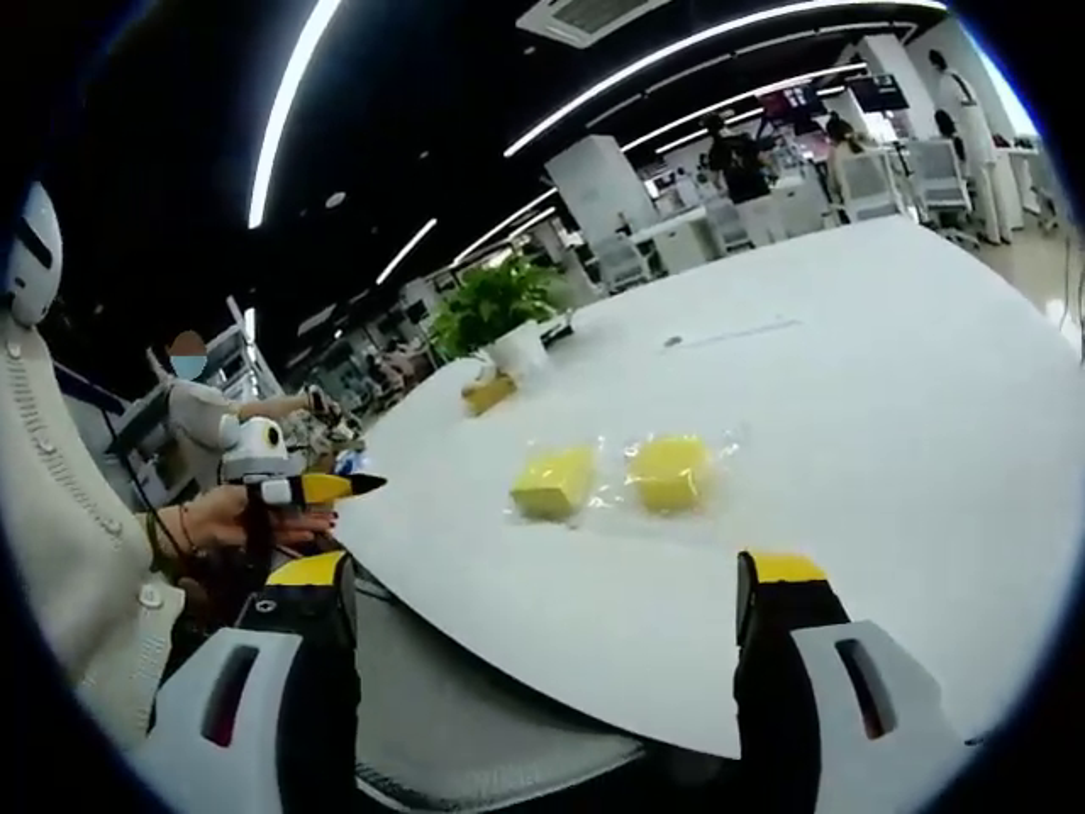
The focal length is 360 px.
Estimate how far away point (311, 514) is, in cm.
32.0
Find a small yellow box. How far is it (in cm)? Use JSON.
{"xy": [551, 487], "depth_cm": 39.1}
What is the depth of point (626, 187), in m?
4.83
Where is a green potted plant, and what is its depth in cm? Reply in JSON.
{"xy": [492, 314], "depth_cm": 84.4}
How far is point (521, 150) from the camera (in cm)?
394.9
